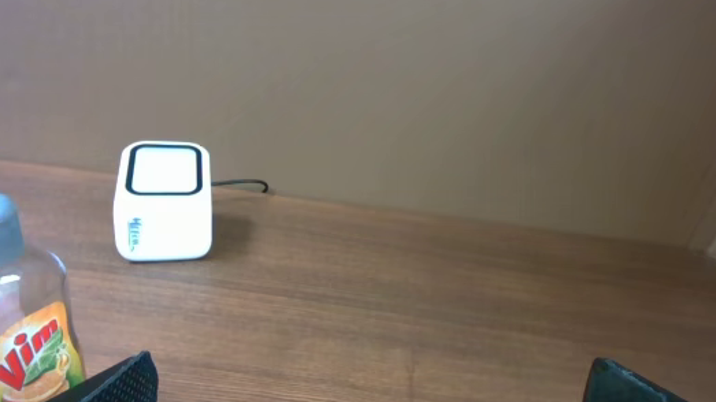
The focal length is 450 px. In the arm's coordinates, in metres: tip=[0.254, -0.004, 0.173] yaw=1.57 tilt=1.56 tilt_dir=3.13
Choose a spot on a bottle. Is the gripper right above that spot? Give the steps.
Bottle: at (8, 347)
Going straight down, the gripper lands: below the picture
Error right in the picture ≈ -0.151 m
Error up in the picture ≈ 0.083 m
Picture right, in the arm's axes = (cos(yaw), sin(yaw)) = (cos(1.57), sin(1.57)) = (0.001, 1.000)
Picture up, in the arm's axes = (-sin(yaw), cos(yaw)) = (-1.000, 0.001)
Move = error right · picture right + error up · picture up = -0.151 · (0.001, 1.000) + 0.083 · (-1.000, 0.001) = (-0.083, -0.151) m
Goal = tip + move = (0.254, -0.004) + (-0.083, -0.151) = (0.171, -0.155) m
Distance to move = √((-0.083)² + (-0.151)²) = 0.172 m
Lined up (within 0.02 m)? 0.172 ≥ 0.02, so no
